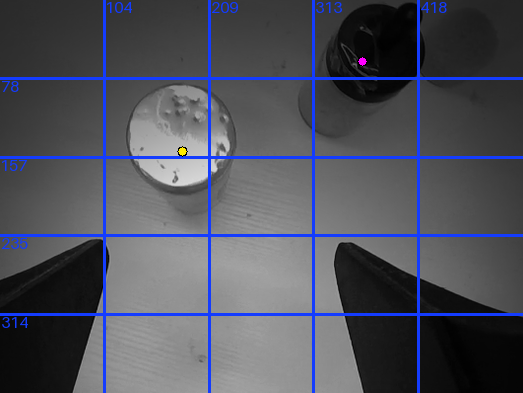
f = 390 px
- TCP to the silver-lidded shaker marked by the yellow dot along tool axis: 63mm
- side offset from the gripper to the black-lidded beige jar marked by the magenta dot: right: 88mm
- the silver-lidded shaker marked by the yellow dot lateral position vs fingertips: left: 21mm
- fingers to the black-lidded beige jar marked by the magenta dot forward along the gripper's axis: 148mm
